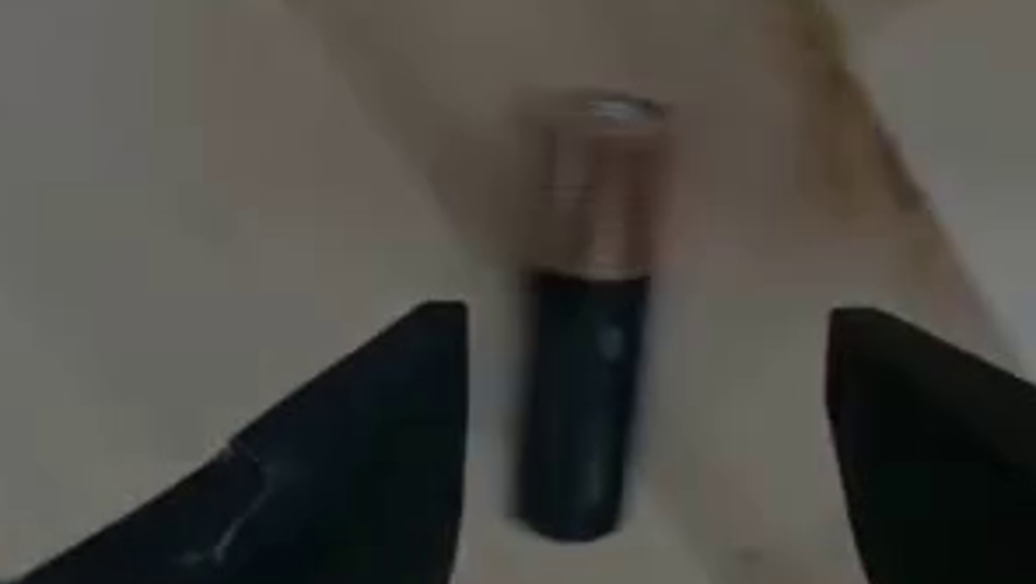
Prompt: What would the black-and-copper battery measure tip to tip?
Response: 2.1 inches.

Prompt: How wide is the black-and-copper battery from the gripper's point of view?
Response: 0.5 inches.

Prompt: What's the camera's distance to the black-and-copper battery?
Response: 4.8 inches.

